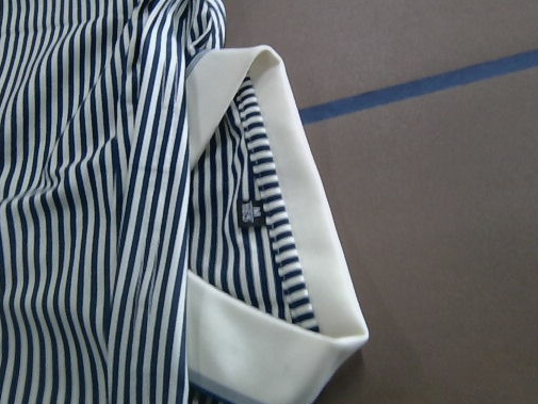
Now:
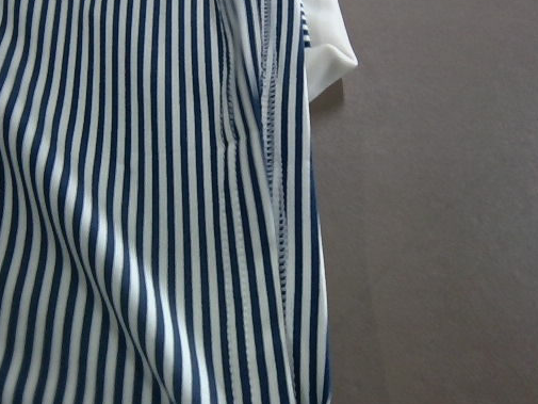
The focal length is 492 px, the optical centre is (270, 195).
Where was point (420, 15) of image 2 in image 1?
[434, 221]
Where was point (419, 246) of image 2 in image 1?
out of view
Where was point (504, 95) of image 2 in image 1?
out of view
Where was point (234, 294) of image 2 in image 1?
out of view
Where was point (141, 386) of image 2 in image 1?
out of view
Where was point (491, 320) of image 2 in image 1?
out of view
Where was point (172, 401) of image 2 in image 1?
out of view
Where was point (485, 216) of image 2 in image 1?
out of view
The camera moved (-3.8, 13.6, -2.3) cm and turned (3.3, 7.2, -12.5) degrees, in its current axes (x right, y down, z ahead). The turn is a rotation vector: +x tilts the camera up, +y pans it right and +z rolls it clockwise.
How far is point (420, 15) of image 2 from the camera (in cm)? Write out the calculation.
Same point in image 1: (434, 221)
Lens distortion: small
Without the rotation = (434, 221) rotated by (-3.3, -7.2, 12.5) degrees = (357, 276)
Disparity in y = 276 − 15 = 261 px
Pixels from centre = 276 − 195 = 81 px
Depth = (focal length × move down − pixels from centre × move ahead) ÷ disparity = (492 × 13.6 − 81 × (-2.3)) ÷ 261 = (6691.2 − (-186.3)) ÷ 261 = 6877.5 ÷ 261 = 26.4 cm
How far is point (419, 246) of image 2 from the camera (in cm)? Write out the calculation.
Same point in image 1: out of view, so can't triangulate
Depth ≈ 20.6 cm
